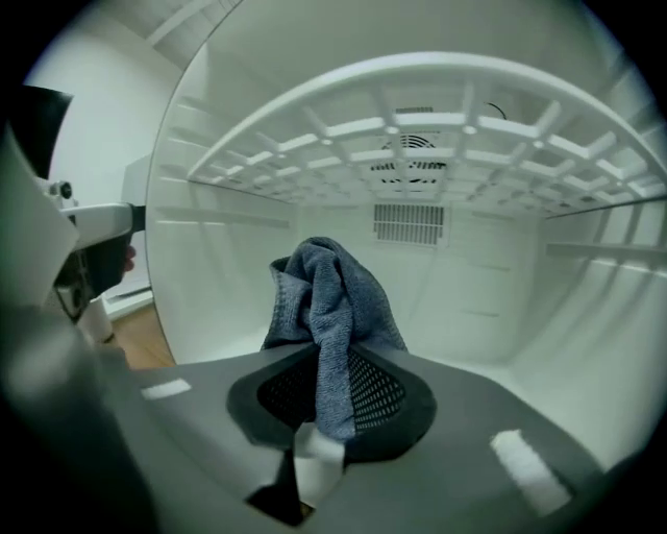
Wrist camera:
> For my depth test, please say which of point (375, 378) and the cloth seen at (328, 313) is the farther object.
The cloth seen at (328, 313)
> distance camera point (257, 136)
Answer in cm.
Around 6.7cm
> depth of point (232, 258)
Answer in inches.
Around 6.6in
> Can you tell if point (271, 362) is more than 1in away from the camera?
Yep
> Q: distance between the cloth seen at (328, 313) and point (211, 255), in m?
Around 0.142m
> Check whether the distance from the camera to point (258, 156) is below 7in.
Yep
